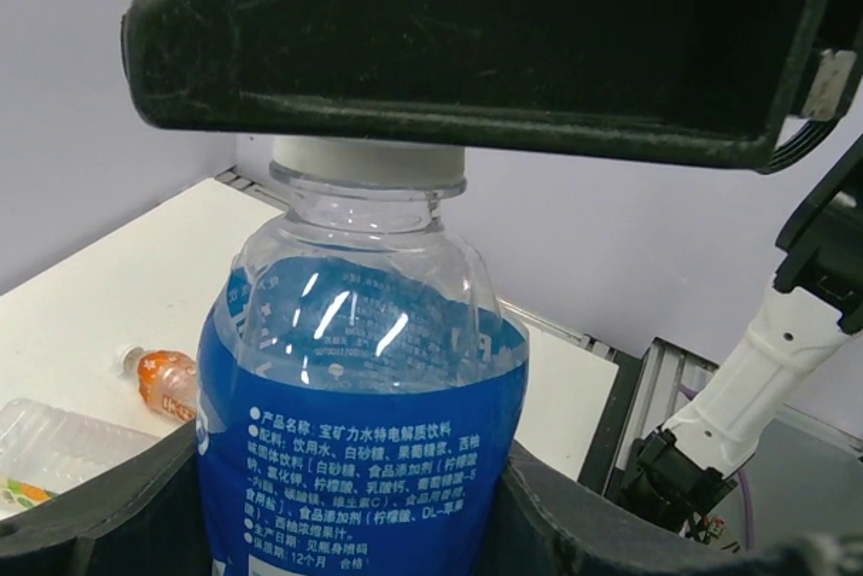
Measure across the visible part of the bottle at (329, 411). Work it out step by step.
True size ≈ 5.1 cm
Edge pixels: (199, 407), (517, 418)
Apparent size = √((517 - 199)² + (418 - 407)²) = 318 px
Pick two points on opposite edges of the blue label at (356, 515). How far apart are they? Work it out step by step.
True size ≈ 4.8 cm
Edge pixels: (201, 492), (481, 535)
Apparent size = √((481 - 201)² + (535 - 492)²) = 283 px
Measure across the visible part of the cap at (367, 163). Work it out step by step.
True size ≈ 2.9 cm
Edge pixels: (272, 158), (464, 169)
Apparent size = √((464 - 272)² + (169 - 158)²) = 192 px
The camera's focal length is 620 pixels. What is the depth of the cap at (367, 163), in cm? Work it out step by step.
Depth = focal length · true size / apparent size = 620 · 2.9 / 192 = 9.4 cm
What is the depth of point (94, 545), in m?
0.071
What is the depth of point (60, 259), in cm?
81.3
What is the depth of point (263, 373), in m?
0.088
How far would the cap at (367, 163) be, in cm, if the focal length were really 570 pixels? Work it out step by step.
Depth = focal length · true size / apparent size = 570 · 2.9 / 192 = 8.6 cm
